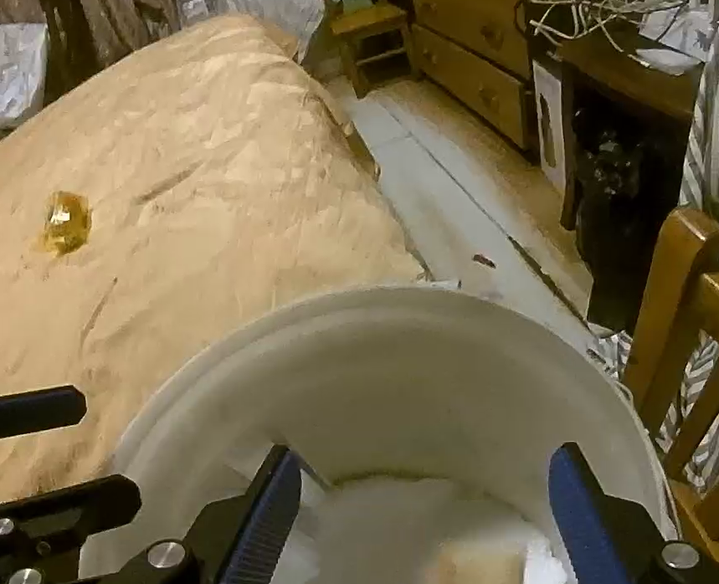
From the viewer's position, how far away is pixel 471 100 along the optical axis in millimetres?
1498

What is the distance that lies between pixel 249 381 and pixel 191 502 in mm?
75

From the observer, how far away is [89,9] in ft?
6.748

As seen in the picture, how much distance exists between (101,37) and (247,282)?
2590 mm

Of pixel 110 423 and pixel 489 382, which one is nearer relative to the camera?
pixel 489 382

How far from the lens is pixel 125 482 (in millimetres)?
149

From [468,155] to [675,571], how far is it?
1475mm

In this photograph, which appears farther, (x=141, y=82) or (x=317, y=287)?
(x=141, y=82)

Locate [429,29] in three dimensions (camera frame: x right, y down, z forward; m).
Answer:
(0.221, -0.919, 1.611)

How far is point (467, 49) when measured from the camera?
1.401 metres

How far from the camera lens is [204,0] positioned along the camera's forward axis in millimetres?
1970

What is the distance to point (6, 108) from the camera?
1.744 m

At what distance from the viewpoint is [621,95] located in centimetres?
68.5

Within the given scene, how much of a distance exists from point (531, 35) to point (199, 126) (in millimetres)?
804

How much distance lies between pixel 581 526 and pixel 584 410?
14.0 centimetres

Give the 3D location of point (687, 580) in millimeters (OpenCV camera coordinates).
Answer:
(50, 45, 58)

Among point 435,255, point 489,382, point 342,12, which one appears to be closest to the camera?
point 489,382

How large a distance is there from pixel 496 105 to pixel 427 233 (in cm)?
44.3

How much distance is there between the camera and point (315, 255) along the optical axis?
35.6cm

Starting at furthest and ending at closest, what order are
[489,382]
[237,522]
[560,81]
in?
[560,81], [489,382], [237,522]

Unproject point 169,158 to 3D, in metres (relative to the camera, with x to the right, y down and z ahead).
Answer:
(-0.233, -0.162, 0.579)

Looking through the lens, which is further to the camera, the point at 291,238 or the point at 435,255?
the point at 435,255

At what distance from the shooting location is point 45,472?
0.999ft
